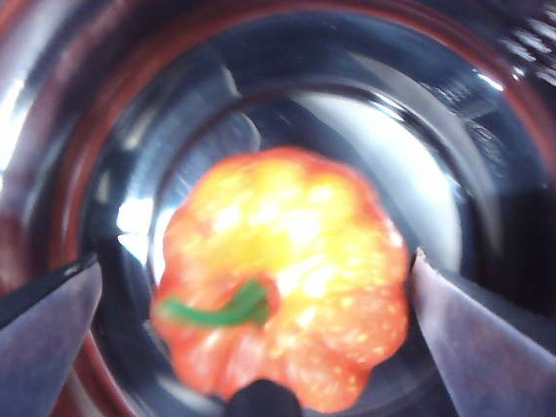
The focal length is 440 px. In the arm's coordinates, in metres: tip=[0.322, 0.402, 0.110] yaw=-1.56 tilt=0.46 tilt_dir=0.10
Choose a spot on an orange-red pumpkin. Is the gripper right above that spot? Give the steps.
Orange-red pumpkin: at (283, 269)
Where the gripper would land: (256, 265)
Gap right in the picture: about 0.007 m
Gap up in the picture: about 0.001 m
Picture right, in the arm's axes = (cos(yaw), sin(yaw)) = (cos(-1.56), sin(-1.56)) = (0.011, -1.000)
Picture up, in the arm's axes = (-sin(yaw), cos(yaw)) = (1.000, 0.011)
Move = gap right * picture right + gap up * picture up = 0.007 * (0.011, -1.000) + 0.001 * (1.000, 0.011) = (0.001, -0.007) m
Target = tip + move = (0.322, 0.402) + (0.001, -0.007) = (0.323, 0.395) m
Length of the move = sqrt(0.001^2 + (-0.007)^2) = 0.007 m
Lined up (within 0.02 m)? 0.007 < 0.02, so yes
